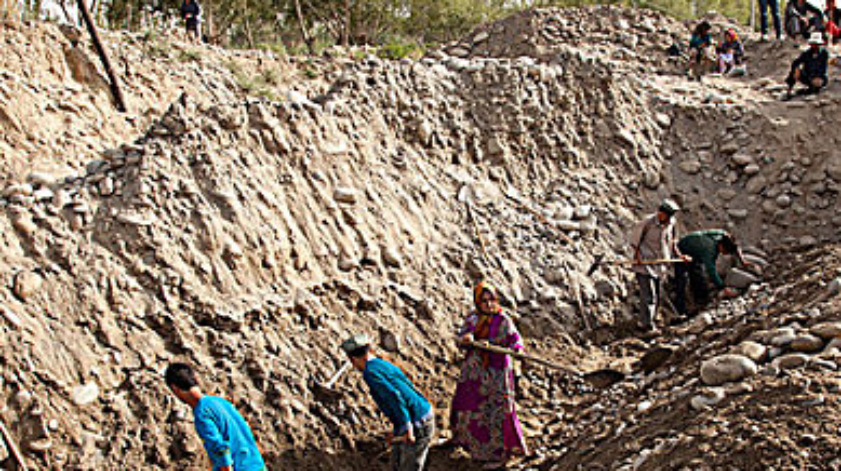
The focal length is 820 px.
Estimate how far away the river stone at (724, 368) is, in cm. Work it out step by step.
Endpoints: (699, 377), (756, 364)
Physical span ≈ 35.5 cm
Span in the image = √((756 − 699)² + (377 − 364)²) = 58 px
Distance from the camera = focal length × physical span ÷ span in the image = 820 × 35.5 ÷ 58 = 501.9 cm
